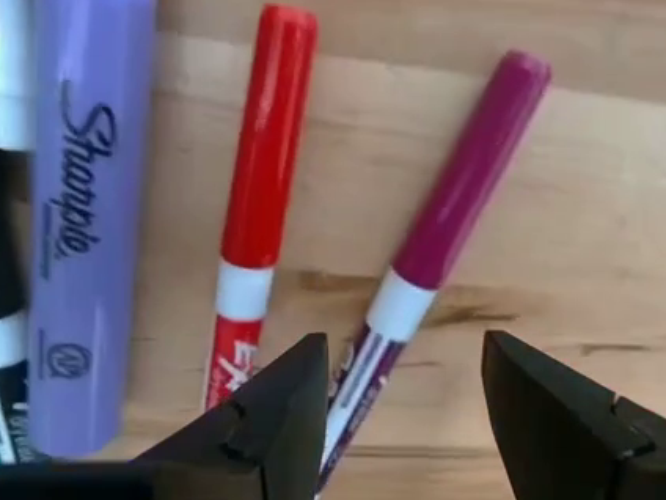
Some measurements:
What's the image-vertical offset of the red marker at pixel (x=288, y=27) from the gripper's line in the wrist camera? up: 6.2 cm
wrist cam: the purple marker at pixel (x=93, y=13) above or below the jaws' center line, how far up: 6.4 cm
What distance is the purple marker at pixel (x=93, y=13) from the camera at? 7.6 cm
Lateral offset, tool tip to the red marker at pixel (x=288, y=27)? left: 2.3 cm
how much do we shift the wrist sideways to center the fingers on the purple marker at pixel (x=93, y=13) left: 5.1 cm
